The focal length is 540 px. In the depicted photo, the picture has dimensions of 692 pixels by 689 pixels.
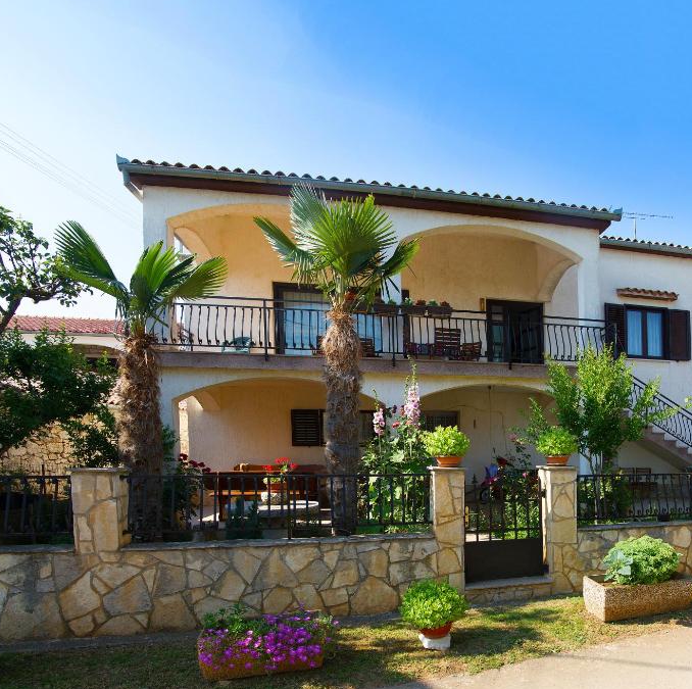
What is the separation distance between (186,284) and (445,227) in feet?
18.6

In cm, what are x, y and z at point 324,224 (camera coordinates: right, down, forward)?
(-27, -148, 672)

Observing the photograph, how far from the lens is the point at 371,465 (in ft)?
24.3

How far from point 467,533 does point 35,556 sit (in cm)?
488

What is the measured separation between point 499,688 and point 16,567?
464 cm

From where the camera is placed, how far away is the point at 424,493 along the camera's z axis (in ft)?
21.4

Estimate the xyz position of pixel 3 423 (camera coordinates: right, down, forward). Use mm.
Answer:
(-4350, 1003, 6974)

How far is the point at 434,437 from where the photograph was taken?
6150 mm

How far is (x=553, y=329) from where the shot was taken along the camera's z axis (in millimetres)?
12300

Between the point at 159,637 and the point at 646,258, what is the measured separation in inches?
505

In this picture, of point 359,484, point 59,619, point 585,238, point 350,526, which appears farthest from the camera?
point 585,238

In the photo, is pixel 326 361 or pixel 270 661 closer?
pixel 270 661

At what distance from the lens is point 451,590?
5.02 m

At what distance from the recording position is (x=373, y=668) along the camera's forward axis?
4.57 m

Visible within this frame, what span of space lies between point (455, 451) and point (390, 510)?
110 cm

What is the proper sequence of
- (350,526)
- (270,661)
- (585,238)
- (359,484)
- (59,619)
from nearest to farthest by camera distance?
(270,661), (59,619), (350,526), (359,484), (585,238)

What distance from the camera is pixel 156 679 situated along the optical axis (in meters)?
4.45

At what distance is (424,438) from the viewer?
6.58m

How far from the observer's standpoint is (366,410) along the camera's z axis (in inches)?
485

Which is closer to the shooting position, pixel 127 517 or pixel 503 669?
pixel 503 669

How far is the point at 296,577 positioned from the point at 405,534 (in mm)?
1272

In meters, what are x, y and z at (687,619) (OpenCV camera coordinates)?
(3.62, 2.91, 5.56)

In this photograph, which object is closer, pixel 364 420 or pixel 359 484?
pixel 359 484
